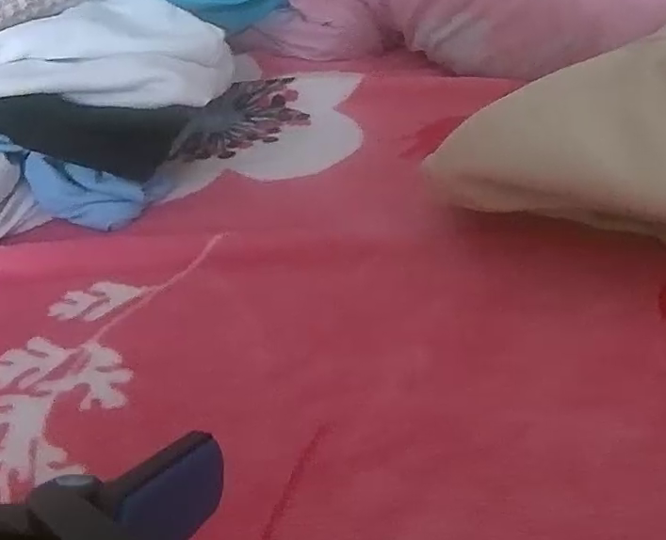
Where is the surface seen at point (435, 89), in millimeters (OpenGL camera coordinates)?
(76, 138, -519)

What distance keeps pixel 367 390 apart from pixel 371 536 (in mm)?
73

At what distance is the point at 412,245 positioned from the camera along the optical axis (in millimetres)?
384

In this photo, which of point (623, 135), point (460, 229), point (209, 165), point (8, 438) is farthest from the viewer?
point (209, 165)

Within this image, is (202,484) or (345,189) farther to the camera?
(345,189)

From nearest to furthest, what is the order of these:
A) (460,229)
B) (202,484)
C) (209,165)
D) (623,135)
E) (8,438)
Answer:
(202,484)
(8,438)
(623,135)
(460,229)
(209,165)

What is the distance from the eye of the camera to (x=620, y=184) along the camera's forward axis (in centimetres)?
32.0

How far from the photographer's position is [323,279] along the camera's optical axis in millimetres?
362

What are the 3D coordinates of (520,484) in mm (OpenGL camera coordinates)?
(70, -83, -255)

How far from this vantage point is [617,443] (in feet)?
0.87

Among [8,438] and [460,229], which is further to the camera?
[460,229]

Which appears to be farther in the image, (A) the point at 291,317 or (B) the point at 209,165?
(B) the point at 209,165

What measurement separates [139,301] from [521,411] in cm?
19.5

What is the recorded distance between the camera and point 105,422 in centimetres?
28.5

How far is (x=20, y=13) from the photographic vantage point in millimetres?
412

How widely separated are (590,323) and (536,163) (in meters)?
0.08

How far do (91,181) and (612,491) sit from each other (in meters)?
0.34

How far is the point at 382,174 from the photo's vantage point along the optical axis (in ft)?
1.46

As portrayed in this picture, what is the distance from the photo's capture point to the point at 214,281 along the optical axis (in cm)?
36.3

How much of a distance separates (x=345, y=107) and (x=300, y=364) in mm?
260

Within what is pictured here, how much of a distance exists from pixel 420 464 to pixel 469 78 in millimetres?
350

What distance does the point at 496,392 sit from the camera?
0.29 metres

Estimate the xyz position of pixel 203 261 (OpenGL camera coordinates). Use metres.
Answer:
(-0.071, 0.005, -0.379)
